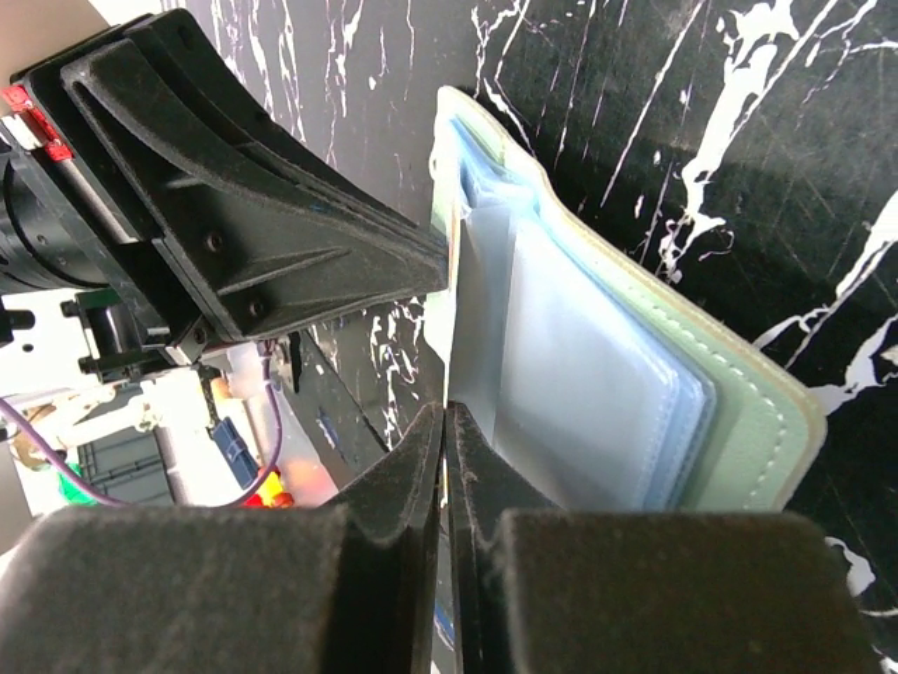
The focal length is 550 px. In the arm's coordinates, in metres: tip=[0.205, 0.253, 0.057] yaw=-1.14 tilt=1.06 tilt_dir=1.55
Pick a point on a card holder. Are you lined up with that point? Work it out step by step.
Card holder: at (719, 431)
Going straight down, the gripper lands at: (521, 388)
Offset right in the picture ≈ 0.058 m
Offset up in the picture ≈ 0.021 m (measured in the arm's xy plane; from this camera angle, the point appears below the landing spot)
Picture right, in the arm's axes = (cos(yaw), sin(yaw)) = (cos(-1.14), sin(-1.14)) = (0.418, -0.909)
Picture up, in the arm's axes = (-sin(yaw), cos(yaw)) = (0.909, 0.418)
Move = offset right · picture right + offset up · picture up = 0.058 · (0.418, -0.909) + 0.021 · (0.909, 0.418) = (0.043, -0.044) m
New position = tip + move = (0.205, 0.253) + (0.043, -0.044) = (0.248, 0.209) m
Length of the move = √(0.043² + (-0.044)²) = 0.062 m
Lined up (within 0.02 m)? 0.062 ≥ 0.02, so no
